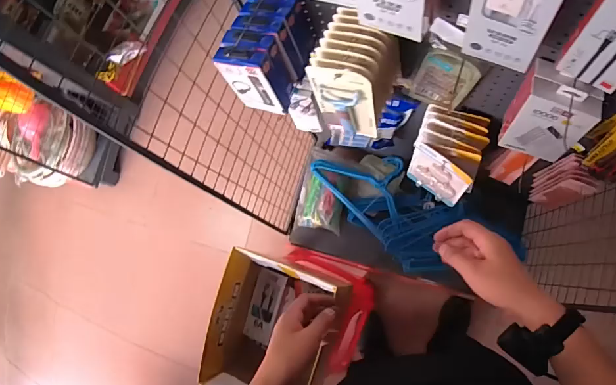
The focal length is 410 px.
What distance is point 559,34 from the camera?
0.425 meters

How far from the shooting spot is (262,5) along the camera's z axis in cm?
58.1

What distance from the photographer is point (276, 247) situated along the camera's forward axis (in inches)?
57.26

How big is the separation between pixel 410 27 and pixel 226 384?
2.451 ft

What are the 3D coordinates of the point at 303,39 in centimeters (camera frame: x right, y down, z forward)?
(-1.9, -25.5, 64.7)

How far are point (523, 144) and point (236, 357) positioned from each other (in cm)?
74.6

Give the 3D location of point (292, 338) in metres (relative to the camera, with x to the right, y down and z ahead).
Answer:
(-0.023, 0.172, 0.463)

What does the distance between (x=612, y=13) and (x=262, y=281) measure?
2.815 feet

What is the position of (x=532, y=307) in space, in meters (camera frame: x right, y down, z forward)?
(0.229, 0.117, 0.359)

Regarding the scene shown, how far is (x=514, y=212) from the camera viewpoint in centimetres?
122.5

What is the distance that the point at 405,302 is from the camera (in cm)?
140.3

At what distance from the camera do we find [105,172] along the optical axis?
5.652 feet

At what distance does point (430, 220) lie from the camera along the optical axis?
3.836 ft

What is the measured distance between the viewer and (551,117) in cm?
48.8

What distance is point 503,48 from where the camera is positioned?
393mm
